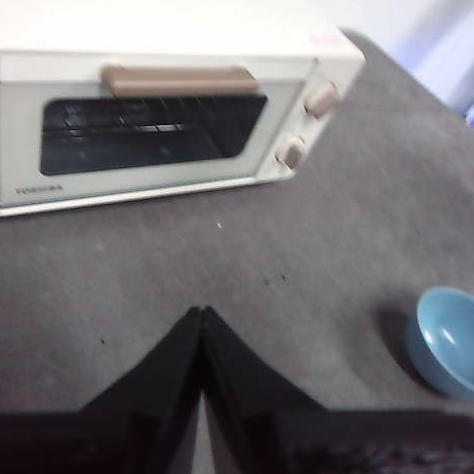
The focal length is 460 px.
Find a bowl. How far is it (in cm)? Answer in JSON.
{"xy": [462, 343], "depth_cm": 50.9}
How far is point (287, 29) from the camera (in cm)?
46.2
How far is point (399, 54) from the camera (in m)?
1.256
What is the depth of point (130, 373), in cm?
9.2
